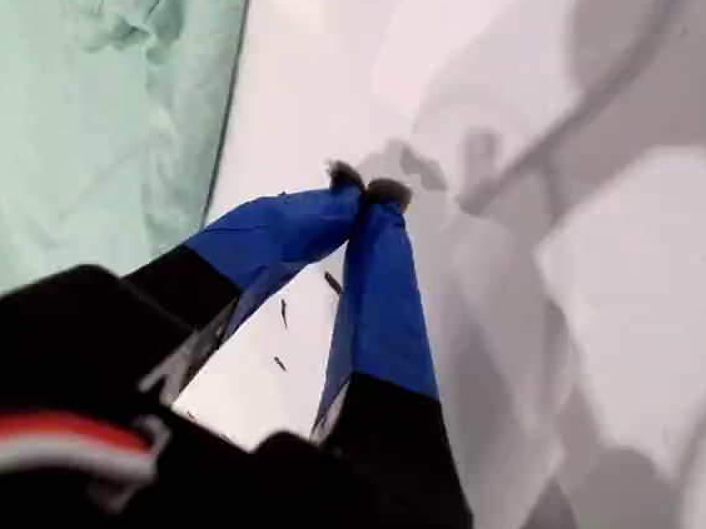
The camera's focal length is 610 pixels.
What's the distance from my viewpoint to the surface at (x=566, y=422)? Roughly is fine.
approx. 17 centimeters
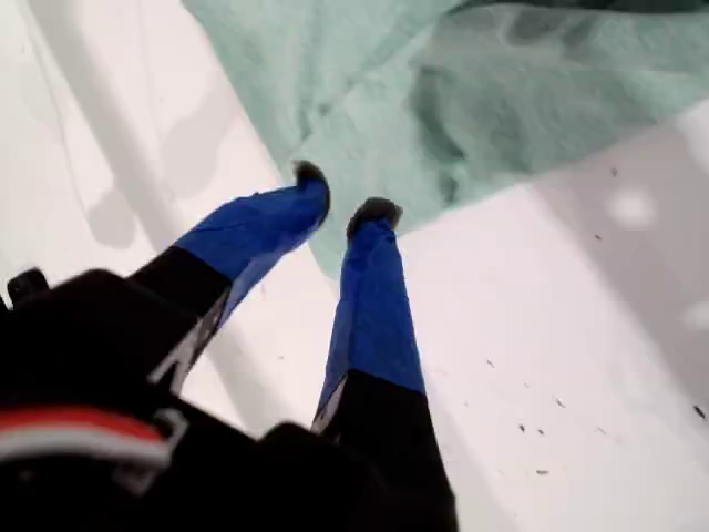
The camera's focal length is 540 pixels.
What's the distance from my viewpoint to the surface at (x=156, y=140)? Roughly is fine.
approx. 37 centimeters
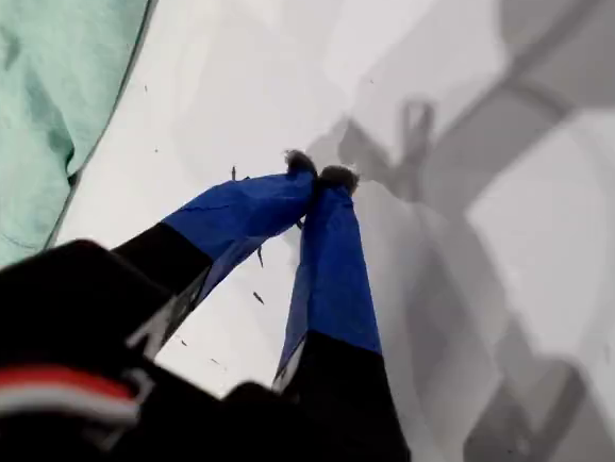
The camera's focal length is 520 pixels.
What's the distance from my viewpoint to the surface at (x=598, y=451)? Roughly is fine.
approx. 15 centimeters
